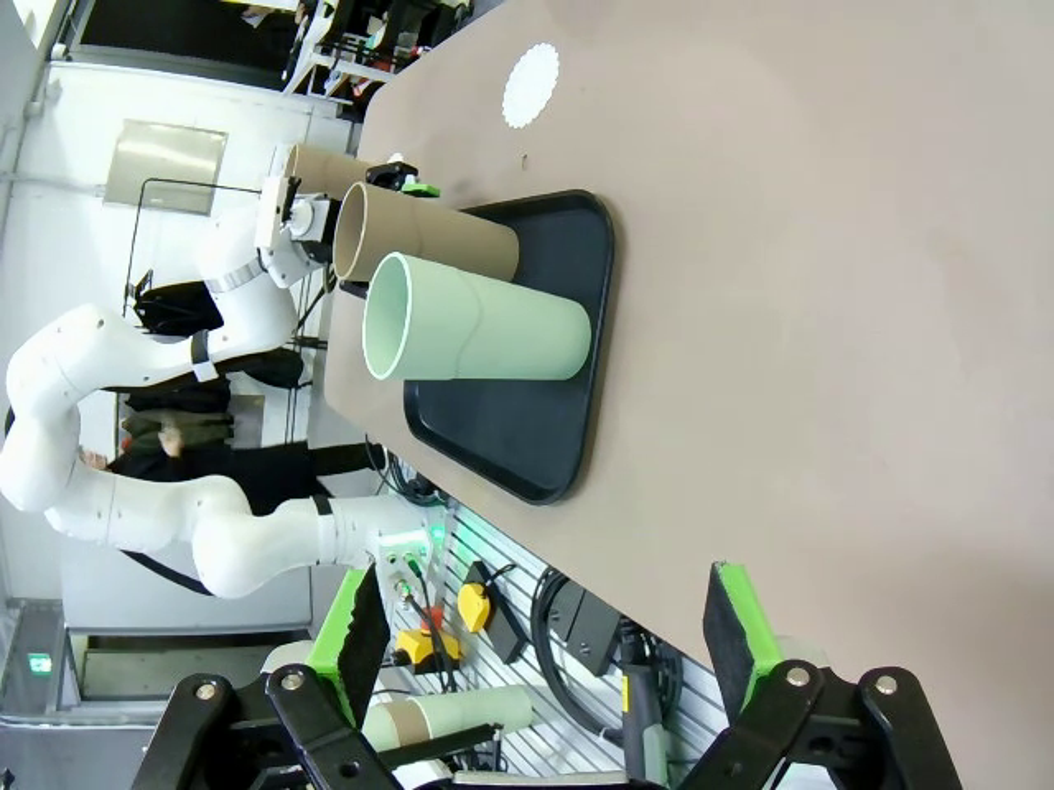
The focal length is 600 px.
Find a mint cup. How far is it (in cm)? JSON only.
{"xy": [440, 321], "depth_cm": 37.7}
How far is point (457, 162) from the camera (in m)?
0.672
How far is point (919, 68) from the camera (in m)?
0.239
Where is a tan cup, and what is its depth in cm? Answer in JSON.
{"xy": [382, 221], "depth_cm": 46.2}
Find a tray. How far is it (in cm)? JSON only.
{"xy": [514, 432], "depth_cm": 54.8}
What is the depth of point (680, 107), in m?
0.389
